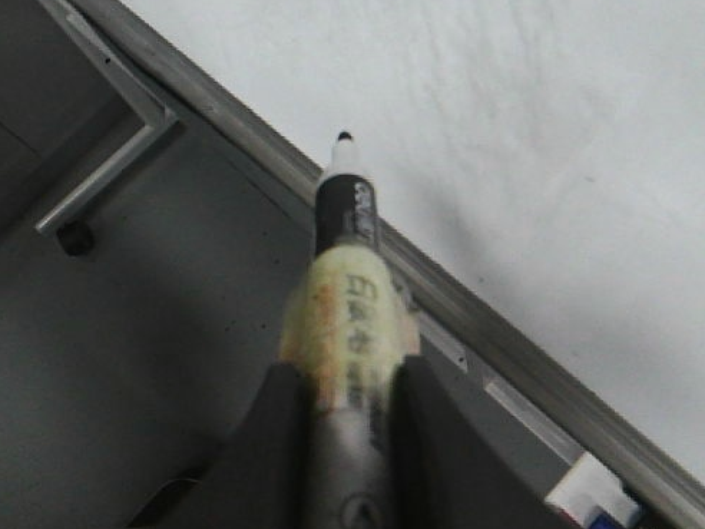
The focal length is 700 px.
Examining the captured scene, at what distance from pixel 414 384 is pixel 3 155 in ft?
4.24

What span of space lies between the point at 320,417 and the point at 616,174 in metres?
0.15

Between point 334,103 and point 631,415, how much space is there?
164mm

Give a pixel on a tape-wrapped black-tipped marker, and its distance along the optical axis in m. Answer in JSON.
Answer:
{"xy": [348, 283], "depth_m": 0.131}

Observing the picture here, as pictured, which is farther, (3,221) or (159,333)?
(3,221)

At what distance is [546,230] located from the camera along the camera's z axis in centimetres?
24.7

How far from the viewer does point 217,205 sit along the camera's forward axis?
50.68 inches

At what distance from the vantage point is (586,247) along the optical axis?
0.785 feet

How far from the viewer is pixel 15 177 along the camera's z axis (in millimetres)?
1270

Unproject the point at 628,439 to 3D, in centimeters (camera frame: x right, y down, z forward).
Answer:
(9.7, 6.1, 25.5)

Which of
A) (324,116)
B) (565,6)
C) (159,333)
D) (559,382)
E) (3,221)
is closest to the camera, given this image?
(565,6)

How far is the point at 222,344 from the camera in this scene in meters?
1.20

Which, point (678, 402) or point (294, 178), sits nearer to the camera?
point (678, 402)

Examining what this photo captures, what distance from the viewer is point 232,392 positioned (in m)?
1.17

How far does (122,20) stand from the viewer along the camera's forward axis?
1.188 ft

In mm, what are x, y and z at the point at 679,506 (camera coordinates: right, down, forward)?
(112, 82, 249)

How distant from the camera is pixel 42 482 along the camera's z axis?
1197 mm

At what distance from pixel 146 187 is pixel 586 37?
121.1 cm
